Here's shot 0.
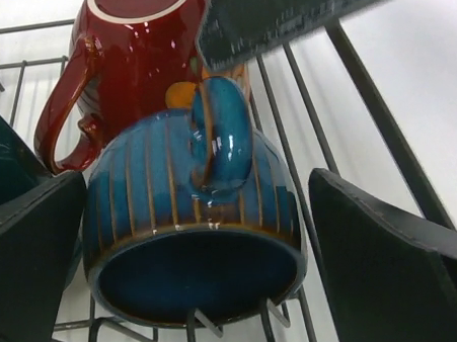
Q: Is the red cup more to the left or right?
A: left
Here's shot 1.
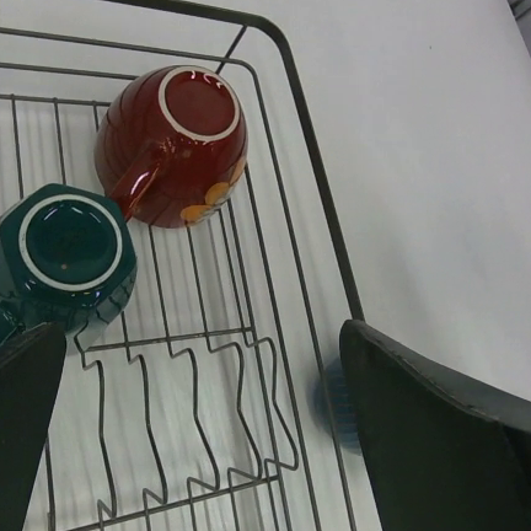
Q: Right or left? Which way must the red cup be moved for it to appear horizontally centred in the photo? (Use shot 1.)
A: right
